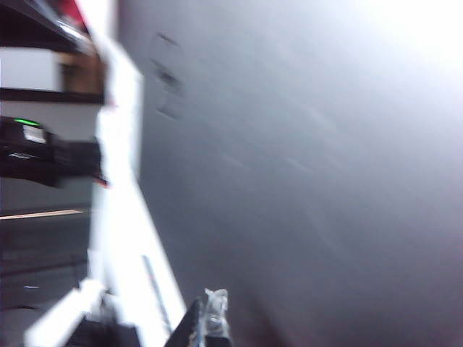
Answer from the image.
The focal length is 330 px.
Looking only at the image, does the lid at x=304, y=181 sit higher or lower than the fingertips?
Higher

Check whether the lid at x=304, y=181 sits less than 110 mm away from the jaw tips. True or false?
True

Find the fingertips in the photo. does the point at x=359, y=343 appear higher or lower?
Lower

